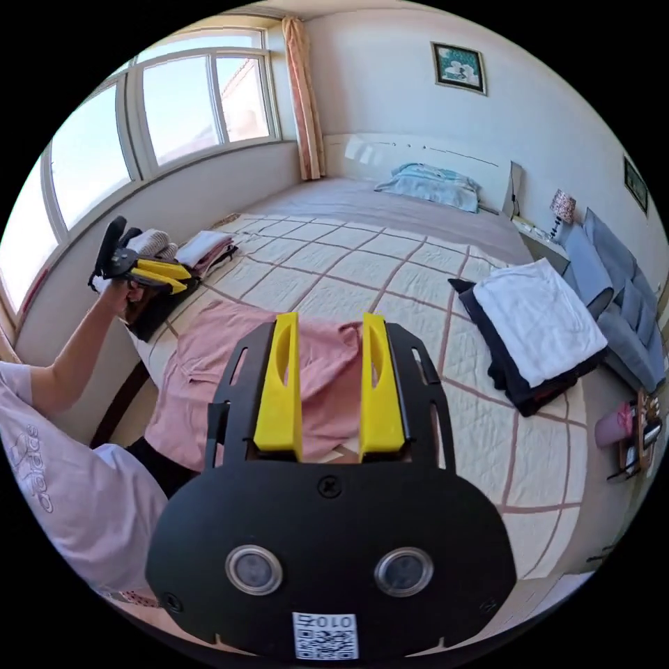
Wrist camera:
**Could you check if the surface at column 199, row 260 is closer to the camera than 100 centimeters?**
yes

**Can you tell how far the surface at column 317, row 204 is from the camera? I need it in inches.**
47 inches

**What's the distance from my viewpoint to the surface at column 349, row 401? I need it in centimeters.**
36 centimeters

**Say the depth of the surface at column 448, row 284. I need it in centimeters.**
56 centimeters

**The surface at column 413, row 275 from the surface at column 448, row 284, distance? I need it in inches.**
5 inches

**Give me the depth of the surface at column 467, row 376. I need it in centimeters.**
37 centimeters

